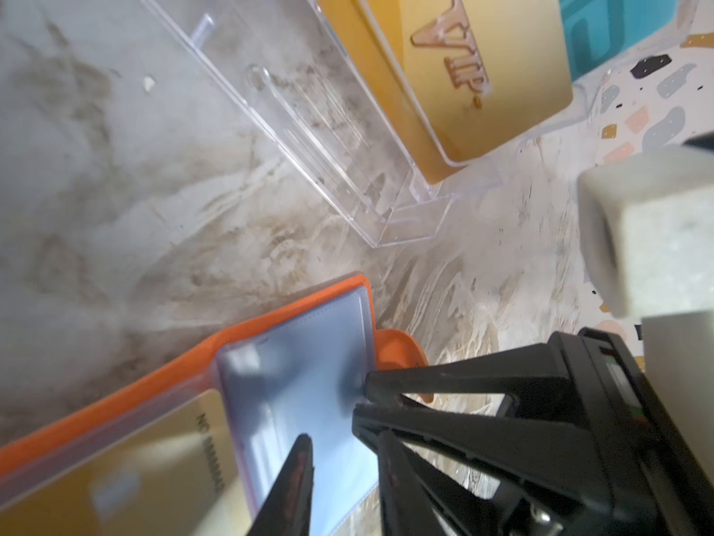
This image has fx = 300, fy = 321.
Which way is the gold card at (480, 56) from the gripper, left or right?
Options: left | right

right

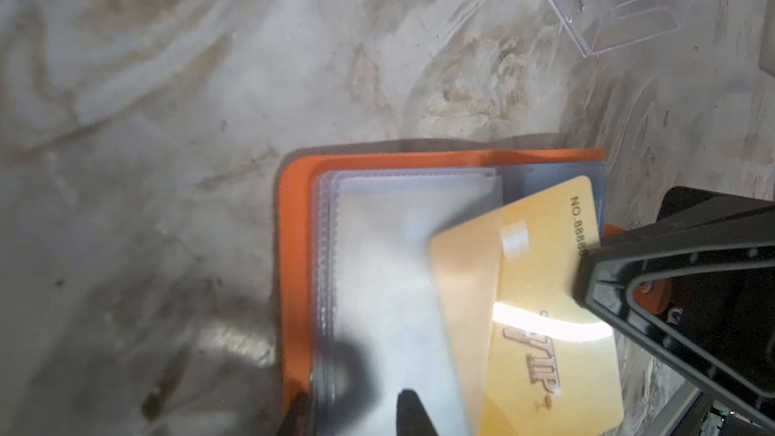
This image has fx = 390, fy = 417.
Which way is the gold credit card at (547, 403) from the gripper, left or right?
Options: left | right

right

